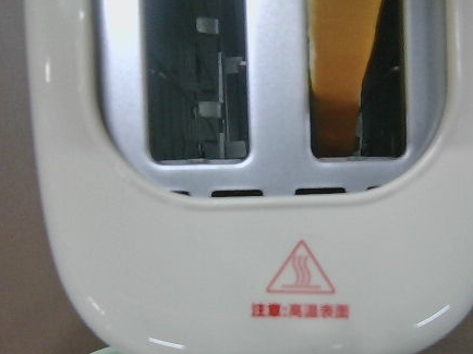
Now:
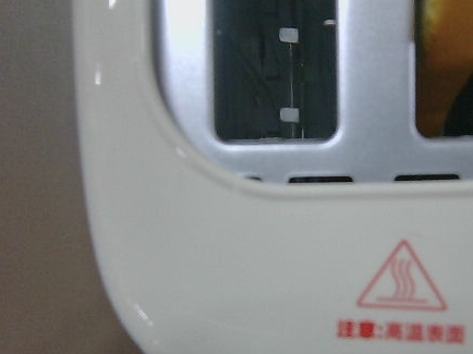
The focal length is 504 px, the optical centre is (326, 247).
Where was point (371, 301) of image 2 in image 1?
[277, 288]
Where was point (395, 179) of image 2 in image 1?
[295, 192]
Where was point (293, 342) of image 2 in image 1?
[217, 322]
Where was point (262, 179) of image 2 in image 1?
[189, 193]
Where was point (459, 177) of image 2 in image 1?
[345, 189]
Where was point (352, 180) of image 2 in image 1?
[262, 193]
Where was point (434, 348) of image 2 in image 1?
[326, 322]
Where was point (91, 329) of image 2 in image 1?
[42, 324]
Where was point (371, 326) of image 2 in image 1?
[277, 307]
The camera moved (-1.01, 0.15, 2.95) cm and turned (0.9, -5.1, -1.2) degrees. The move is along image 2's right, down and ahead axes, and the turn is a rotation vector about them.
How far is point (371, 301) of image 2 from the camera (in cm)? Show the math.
In image 1: (277, 288)
Lens distortion: small
Without the rotation = (277, 288) rotated by (-0.9, 5.1, 1.2) degrees = (321, 295)
Disparity in x = 321 - 371 = -50 px
Pixels from centre = 321 - 326 = -5 px
Depth = (focal length · move right - pixels from centre · move ahead) / disparity = (504 · (-1.01) - (-5) · 2.95) / (-50) = (-509.04 - (-14.75)) / (-50) = -494.29 / (-50) = 9.9 cm
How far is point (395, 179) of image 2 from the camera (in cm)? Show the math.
In image 1: (295, 192)
Lens distortion: small
Without the rotation = (295, 192) rotated by (-0.9, 5.1, 1.2) degrees = (341, 200)
Disparity in x = 341 - 395 = -54 px
Pixels from centre = 341 - 326 = 15 px
Depth = (focal length · move right - pixels from centre · move ahead) / disparity = (504 · (-1.01) - 15 · 2.95) / (-54) = (-509.04 - 44.25) / (-54) = -553.29 / (-54) = 10.2 cm
